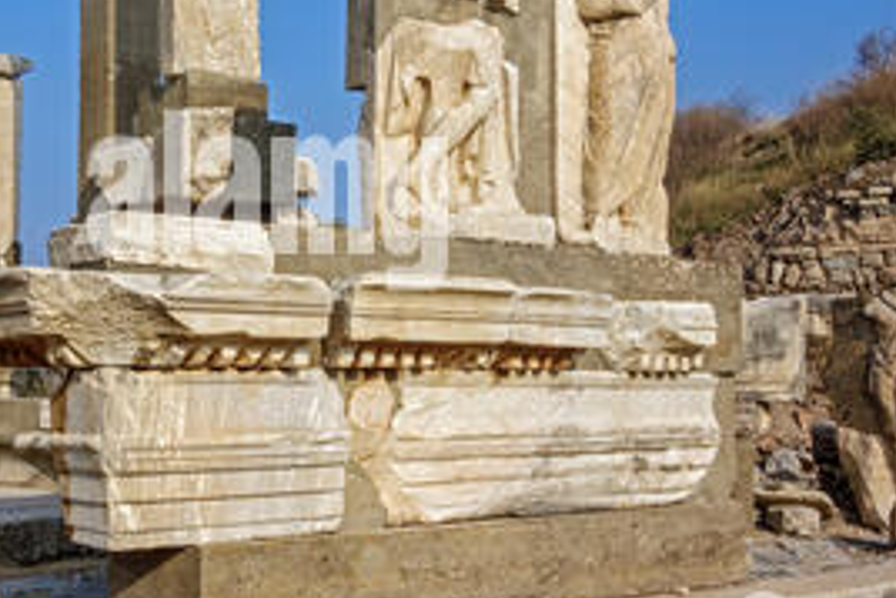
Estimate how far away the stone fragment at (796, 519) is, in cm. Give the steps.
Opposite edges: (762, 521), (822, 521)
True size ≈ 30.1 cm
Size in pixels = 822 - 762 = 60 px
Focal length ≈ 1290 px
Depth = focal length × true size / size in pixels = 1290 × 30.1 / 60 = 647.1 cm
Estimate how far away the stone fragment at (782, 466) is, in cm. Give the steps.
Opposite edges: (762, 465), (806, 465)
True size ≈ 25.4 cm
Size in pixels = 806 - 762 = 44 px
Depth = focal length × true size / size in pixels = 1290 × 25.4 / 44 = 744.7 cm
